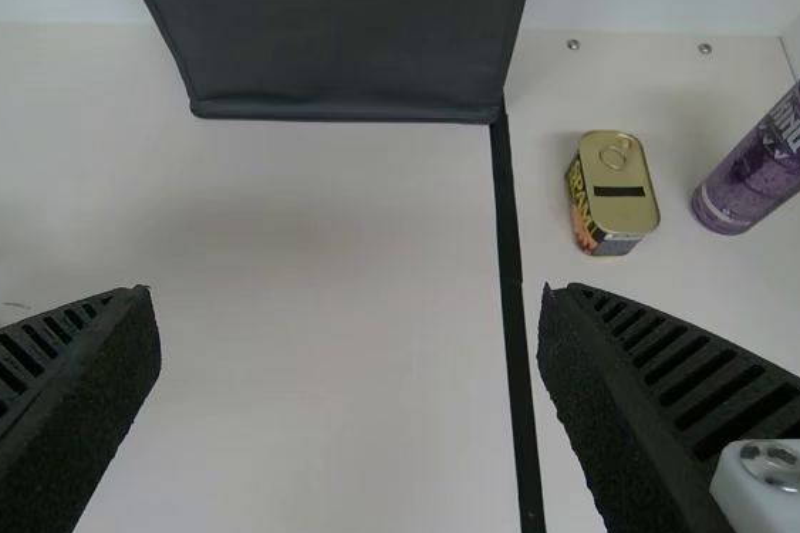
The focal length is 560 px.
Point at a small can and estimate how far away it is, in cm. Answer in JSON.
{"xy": [607, 179], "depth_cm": 46.5}
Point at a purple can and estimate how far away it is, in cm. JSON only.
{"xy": [793, 145], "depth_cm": 39.2}
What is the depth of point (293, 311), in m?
0.456
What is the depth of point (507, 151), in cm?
52.7
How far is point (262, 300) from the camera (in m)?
0.460
